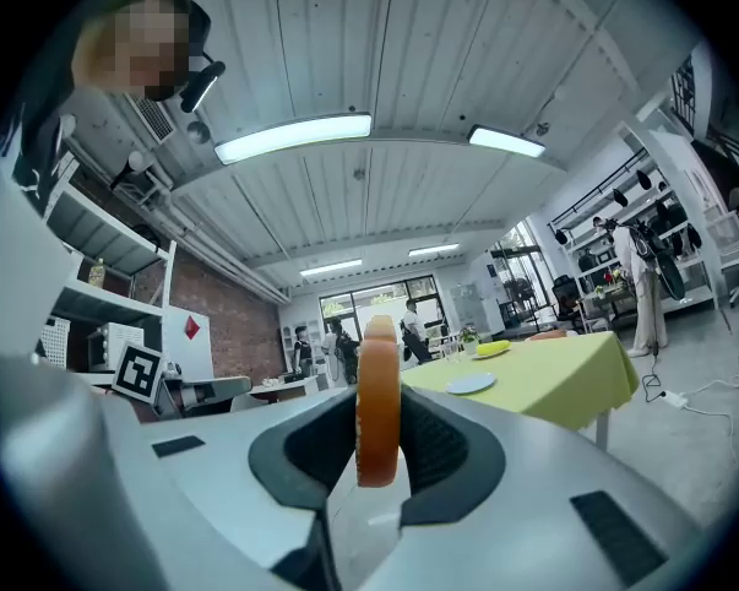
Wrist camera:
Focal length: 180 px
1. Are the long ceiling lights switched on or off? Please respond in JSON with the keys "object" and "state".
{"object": "ceiling lights", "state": "on"}
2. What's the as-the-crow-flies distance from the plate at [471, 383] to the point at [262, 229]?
The 3D distance between the plate at [471, 383] and the point at [262, 229] comes to 10.3ft.
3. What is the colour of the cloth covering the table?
Yellow-green.
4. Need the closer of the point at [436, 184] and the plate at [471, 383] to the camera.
Between the point at [436, 184] and the plate at [471, 383], the one closer to the camera is the plate at [471, 383].
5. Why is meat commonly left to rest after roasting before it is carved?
Resting allows the juices to redistribute, so that less liquid is lost when the meat is cut.
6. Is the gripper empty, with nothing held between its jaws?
No, it is holding something.
